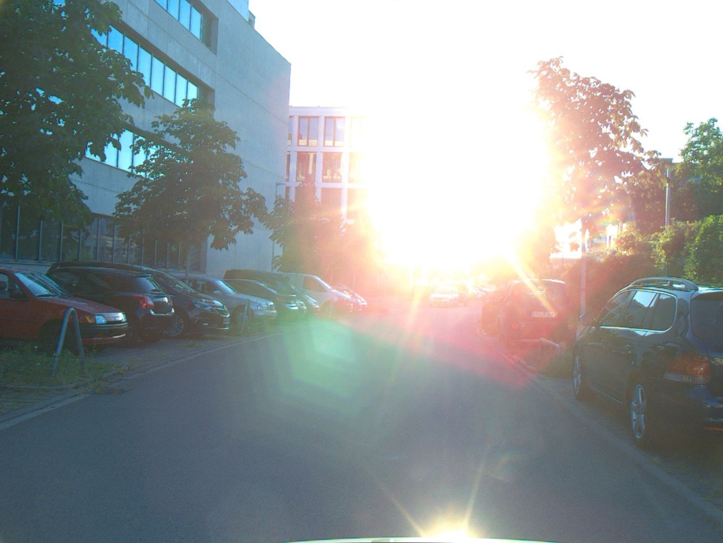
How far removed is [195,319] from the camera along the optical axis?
1713cm

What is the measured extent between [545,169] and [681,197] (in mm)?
19246

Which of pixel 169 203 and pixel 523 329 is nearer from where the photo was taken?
pixel 523 329

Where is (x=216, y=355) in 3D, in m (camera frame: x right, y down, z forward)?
(-2.83, 1.56, 14.42)

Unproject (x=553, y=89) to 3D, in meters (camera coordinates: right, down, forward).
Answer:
(3.39, -3.06, 12.78)

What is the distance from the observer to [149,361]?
1274 centimetres

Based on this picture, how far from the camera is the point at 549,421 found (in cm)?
782

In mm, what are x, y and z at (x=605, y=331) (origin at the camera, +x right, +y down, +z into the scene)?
(2819, 662, 8314)

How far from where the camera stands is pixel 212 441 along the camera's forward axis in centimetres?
682

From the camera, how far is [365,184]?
238ft

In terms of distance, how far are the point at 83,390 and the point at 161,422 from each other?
233 cm

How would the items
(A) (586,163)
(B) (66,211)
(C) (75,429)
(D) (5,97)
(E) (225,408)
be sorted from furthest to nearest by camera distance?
(A) (586,163)
(B) (66,211)
(D) (5,97)
(E) (225,408)
(C) (75,429)

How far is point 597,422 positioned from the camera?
759cm

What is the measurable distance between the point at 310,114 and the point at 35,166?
65626 mm

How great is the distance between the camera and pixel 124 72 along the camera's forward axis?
10.8 meters

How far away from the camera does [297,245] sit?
104 feet

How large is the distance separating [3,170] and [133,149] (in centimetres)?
969

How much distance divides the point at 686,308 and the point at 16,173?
351 inches

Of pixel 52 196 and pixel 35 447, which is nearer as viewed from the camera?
pixel 35 447

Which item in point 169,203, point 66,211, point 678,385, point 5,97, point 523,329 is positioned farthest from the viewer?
point 169,203

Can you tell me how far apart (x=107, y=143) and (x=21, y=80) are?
149 cm

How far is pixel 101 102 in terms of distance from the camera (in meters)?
10.8

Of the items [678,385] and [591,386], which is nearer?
[678,385]
